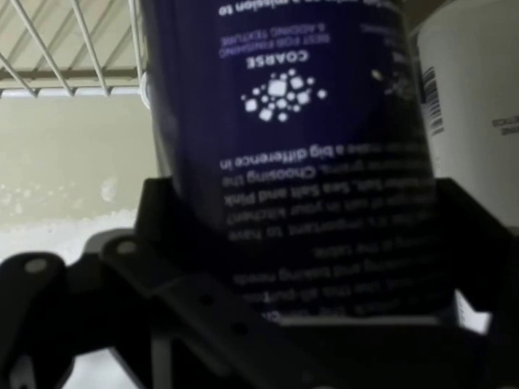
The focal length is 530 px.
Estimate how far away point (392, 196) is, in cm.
12.7
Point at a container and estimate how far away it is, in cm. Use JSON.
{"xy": [292, 136], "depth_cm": 12.5}
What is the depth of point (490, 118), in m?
0.23
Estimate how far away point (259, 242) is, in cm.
12.3
